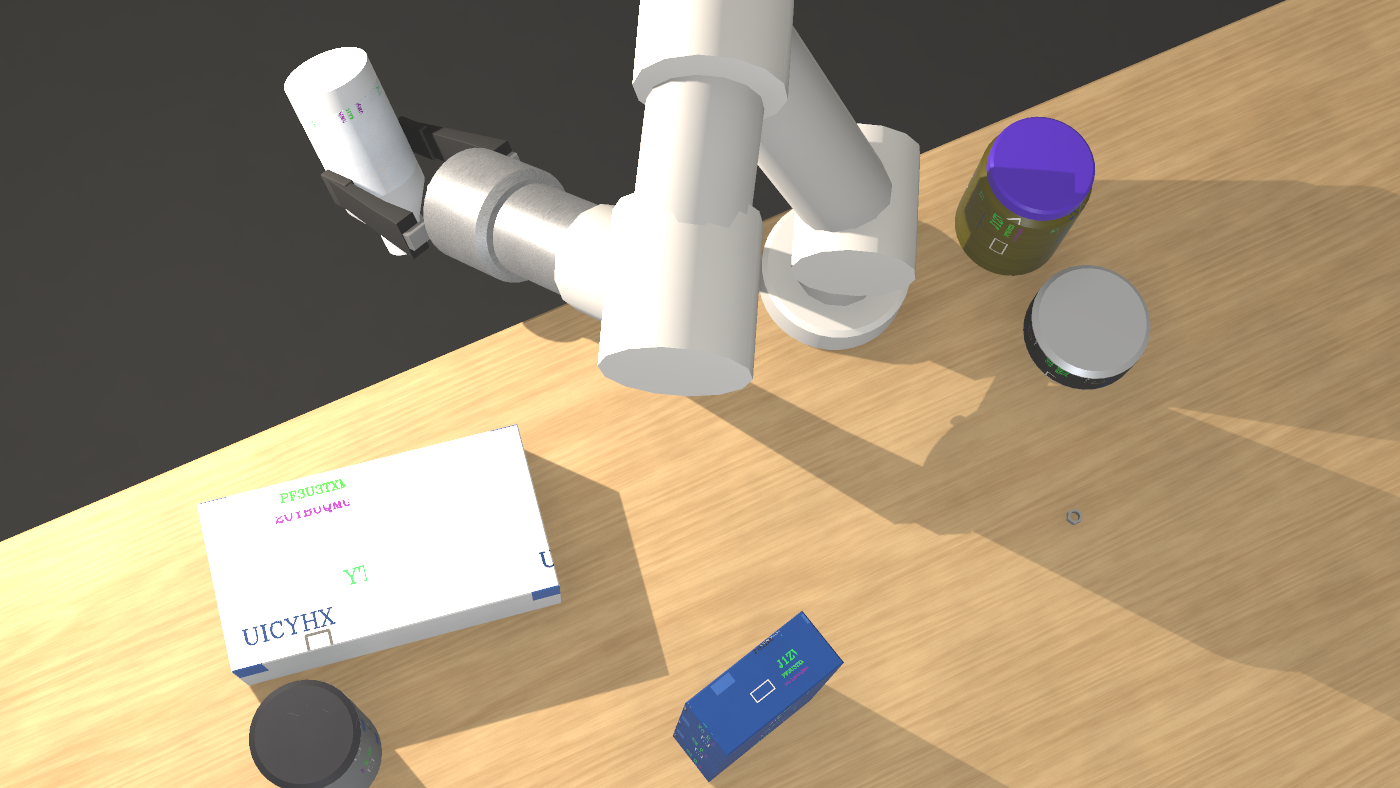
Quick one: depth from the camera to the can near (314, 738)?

106.9 cm.

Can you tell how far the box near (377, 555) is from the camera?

116.5 cm.

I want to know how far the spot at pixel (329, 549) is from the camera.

116.4 cm.

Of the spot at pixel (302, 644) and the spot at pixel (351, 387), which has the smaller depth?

The spot at pixel (302, 644).

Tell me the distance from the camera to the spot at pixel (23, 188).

194.1 cm.

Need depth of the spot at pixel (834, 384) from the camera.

128.1 cm.

